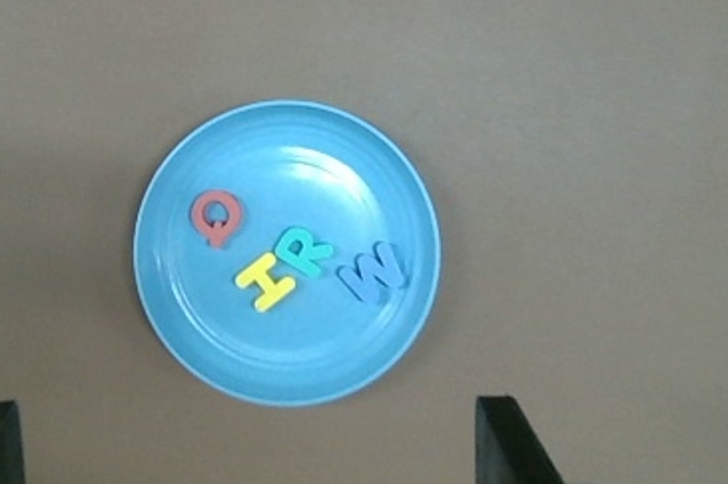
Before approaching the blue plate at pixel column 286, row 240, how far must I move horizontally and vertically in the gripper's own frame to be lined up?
4 millimeters right and 54 millimeters down
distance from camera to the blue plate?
about 510 millimeters
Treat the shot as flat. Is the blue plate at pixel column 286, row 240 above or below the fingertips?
above
